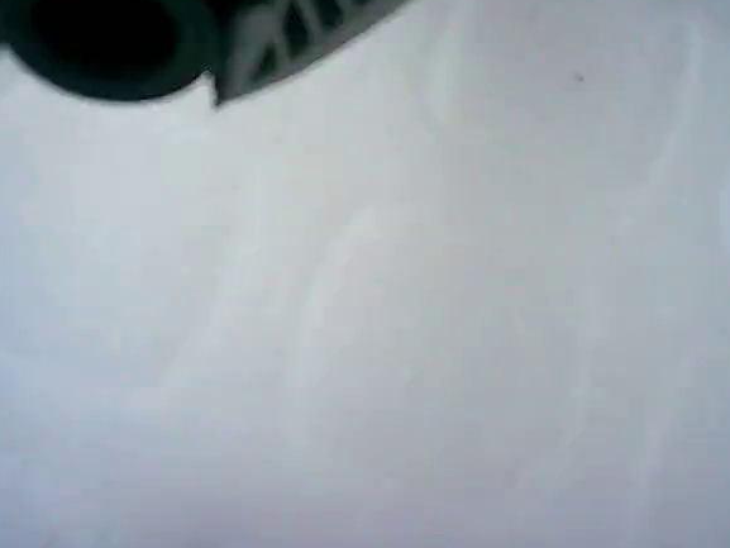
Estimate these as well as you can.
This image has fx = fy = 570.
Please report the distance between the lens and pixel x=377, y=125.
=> Approximately 22.8 cm.
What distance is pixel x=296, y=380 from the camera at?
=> Close to 25.5 cm.
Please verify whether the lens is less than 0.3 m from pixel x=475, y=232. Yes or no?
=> yes
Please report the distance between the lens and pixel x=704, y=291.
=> Its depth is about 24.0 cm.
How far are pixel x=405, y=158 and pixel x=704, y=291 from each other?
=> Around 13.9 cm, point to point.
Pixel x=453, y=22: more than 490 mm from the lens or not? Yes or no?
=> no
